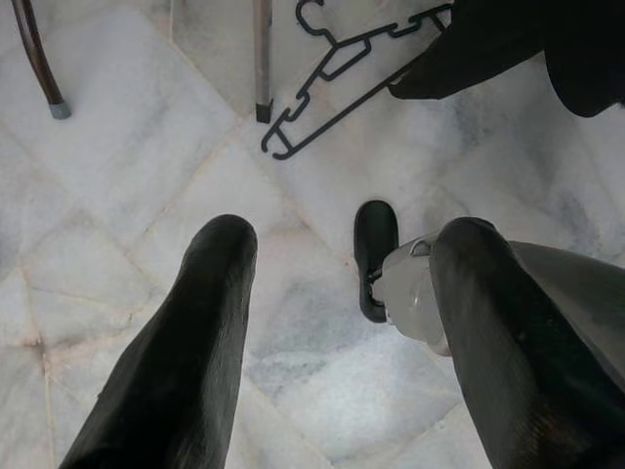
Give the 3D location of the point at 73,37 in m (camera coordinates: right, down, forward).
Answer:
(-0.373, -0.309, 0.601)

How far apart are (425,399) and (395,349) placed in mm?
96

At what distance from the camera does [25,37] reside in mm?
517

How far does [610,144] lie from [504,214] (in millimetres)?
196

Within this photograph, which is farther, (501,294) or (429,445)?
(429,445)

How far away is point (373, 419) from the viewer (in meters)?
0.65

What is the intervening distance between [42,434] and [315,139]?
670 millimetres

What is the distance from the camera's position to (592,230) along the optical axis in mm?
628

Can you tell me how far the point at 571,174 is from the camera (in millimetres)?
619

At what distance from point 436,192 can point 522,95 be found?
200 mm

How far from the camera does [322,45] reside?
601 millimetres

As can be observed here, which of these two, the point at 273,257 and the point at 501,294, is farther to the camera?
the point at 273,257

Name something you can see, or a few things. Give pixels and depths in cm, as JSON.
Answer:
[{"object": "marble floor", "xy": [128, 148], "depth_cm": 61.7}]

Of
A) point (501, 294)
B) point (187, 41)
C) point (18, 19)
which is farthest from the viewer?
point (187, 41)

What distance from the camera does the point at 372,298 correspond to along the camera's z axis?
0.61m

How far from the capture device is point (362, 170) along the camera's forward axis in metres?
0.62

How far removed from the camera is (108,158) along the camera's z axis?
619 millimetres

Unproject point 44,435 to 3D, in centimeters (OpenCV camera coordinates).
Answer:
(-45.7, 33.3, 66.0)
